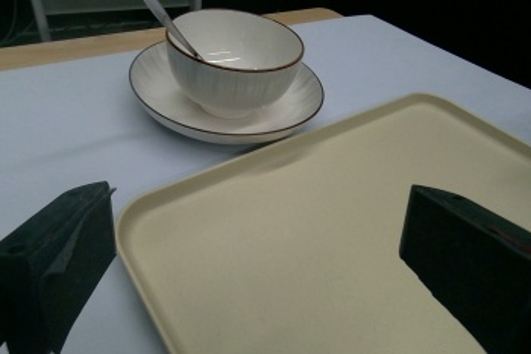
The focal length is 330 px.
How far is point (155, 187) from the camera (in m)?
0.226
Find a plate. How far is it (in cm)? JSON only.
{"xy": [185, 110], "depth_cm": 30.9}
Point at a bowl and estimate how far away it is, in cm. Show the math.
Pixel: (237, 79)
Endpoints: (167, 42), (290, 83)
Apparent size = √((290 − 167)² + (83 − 42)²) = 130 px
Actual size ≈ 10.2 cm
Depth = focal length × actual size / apparent size = 330 × 10.2 / 130 = 25.9 cm
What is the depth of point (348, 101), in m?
0.364
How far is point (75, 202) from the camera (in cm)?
8.0
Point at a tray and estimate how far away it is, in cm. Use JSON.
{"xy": [275, 280], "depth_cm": 20.1}
